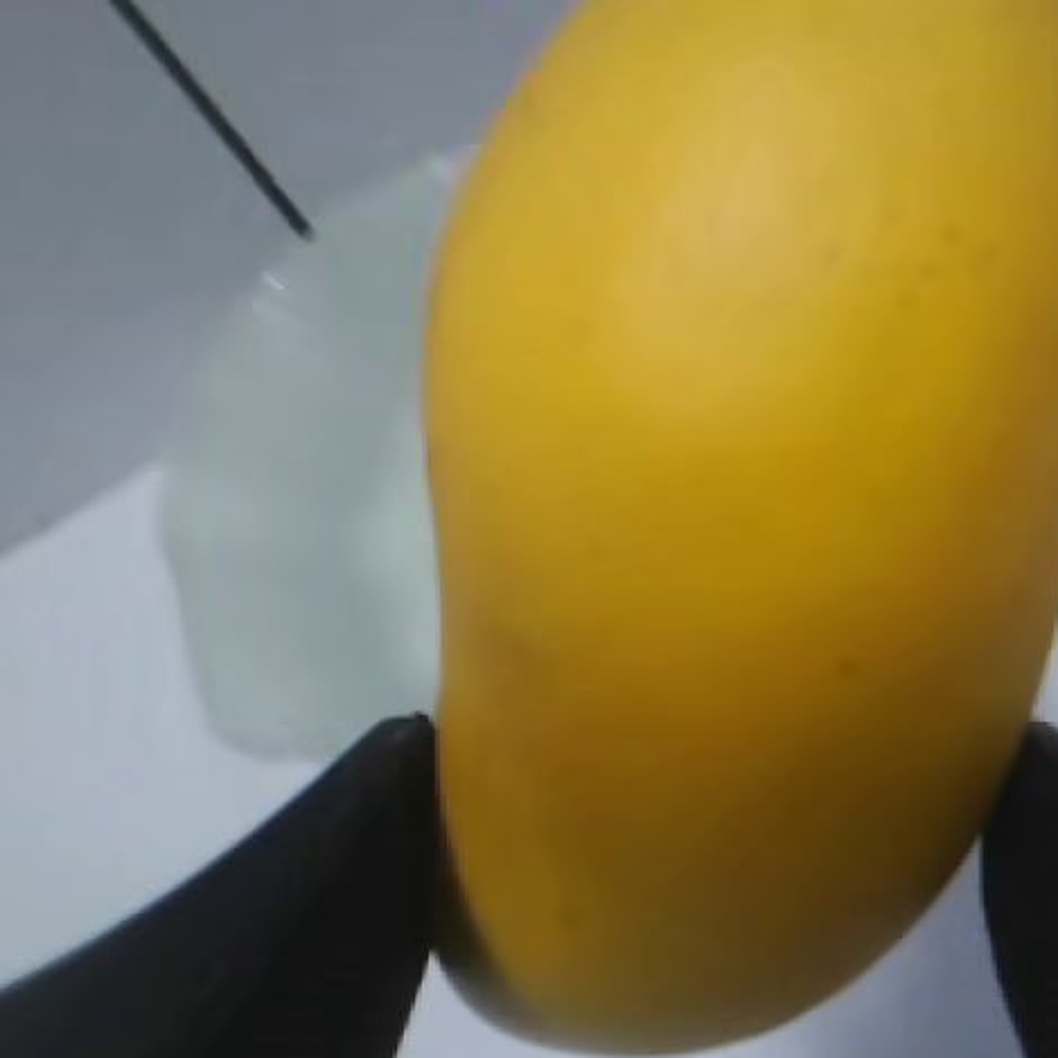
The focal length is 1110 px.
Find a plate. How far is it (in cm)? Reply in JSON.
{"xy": [305, 544], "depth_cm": 33.0}
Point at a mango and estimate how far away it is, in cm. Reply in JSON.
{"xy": [754, 452], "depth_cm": 7.4}
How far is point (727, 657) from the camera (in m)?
0.079
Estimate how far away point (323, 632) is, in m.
0.306
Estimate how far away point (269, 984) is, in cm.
7.6
